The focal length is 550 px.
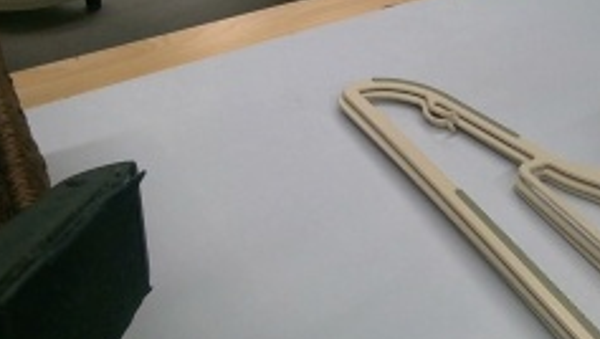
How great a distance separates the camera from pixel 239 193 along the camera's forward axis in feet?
1.154

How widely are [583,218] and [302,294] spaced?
0.181 metres

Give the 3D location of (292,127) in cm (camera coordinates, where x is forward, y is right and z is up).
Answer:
(40.2, -0.5, 3.1)

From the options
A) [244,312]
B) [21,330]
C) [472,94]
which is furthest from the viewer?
[472,94]

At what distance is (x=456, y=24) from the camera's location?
1.716 ft

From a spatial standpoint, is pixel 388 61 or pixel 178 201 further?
pixel 388 61

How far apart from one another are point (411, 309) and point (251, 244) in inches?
3.83

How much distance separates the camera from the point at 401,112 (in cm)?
41.5

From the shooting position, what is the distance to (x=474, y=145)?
386mm

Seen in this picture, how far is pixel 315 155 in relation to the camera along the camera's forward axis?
379 mm

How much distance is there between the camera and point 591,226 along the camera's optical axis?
1.065 feet

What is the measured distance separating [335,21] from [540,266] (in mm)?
314

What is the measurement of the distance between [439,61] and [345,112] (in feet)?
0.384

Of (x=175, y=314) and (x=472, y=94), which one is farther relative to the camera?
(x=472, y=94)

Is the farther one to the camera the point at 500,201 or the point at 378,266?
the point at 500,201

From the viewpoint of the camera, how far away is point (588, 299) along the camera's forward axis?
286 millimetres

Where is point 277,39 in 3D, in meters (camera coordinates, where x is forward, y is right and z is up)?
(0.500, -0.020, 0.119)

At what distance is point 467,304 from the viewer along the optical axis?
0.287 meters

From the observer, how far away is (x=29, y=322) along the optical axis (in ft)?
0.216

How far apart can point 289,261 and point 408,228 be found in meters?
0.075

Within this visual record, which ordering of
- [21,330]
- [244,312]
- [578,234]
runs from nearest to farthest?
[21,330] → [244,312] → [578,234]

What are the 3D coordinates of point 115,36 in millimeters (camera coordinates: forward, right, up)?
(1728, -570, 414)

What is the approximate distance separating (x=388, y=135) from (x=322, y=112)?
0.059 metres
